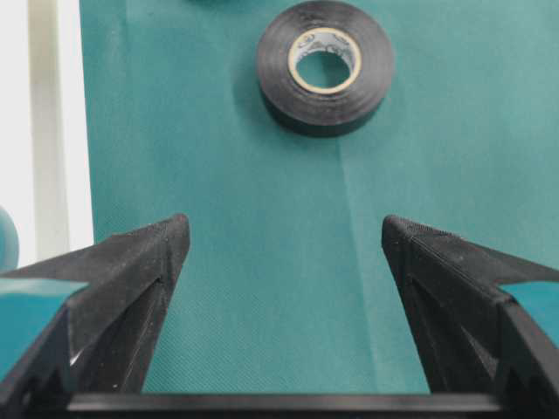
Is it point 117,339 or point 443,207 that's farther from the camera? Use a full sentence. -> Between point 443,207 and point 117,339, the one that lies farther from the camera is point 443,207.
Is it point 504,327 or point 236,215 that's farther from the camera? Use a full sentence. -> Between point 236,215 and point 504,327, the one that lies farther from the camera is point 236,215.
Is it point 116,243 or point 232,319 that's farther from the camera? Use a full sentence. -> Between point 232,319 and point 116,243, the one that lies farther from the camera is point 232,319.
Calculate the distance from point 504,327 to point 232,319. Use a full sentence. -> Point 504,327 and point 232,319 are 19.0 cm apart.
depth from camera for point 111,113
Use a full sentence. -> The scene depth at point 111,113 is 29.7 cm.
Point 116,243 and point 117,339: distance? Use a full sentence. -> The distance of point 116,243 from point 117,339 is about 2.3 cm.
